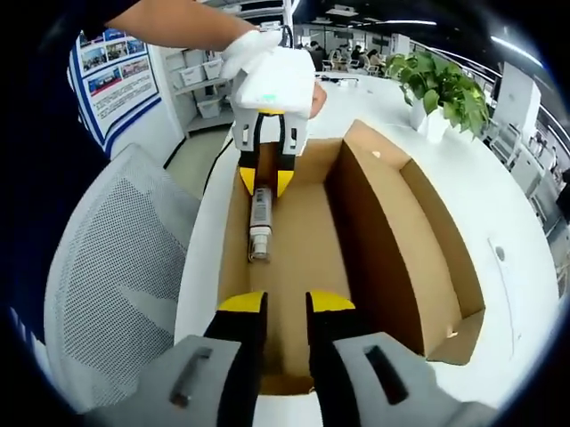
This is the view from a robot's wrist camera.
Q1. Who is nearer to the camera, the spot at (199, 245) or the spot at (366, 264)?
A1. The spot at (366, 264).

Q2. Is the spot at (175, 117) or the spot at (408, 99) the nearer one?
A2. The spot at (408, 99).

Q3. Note to self: check how much farther the spot at (377, 160) is from the camera than the spot at (388, 181). I need it in inches.
A3. Approx. 1.6 in.

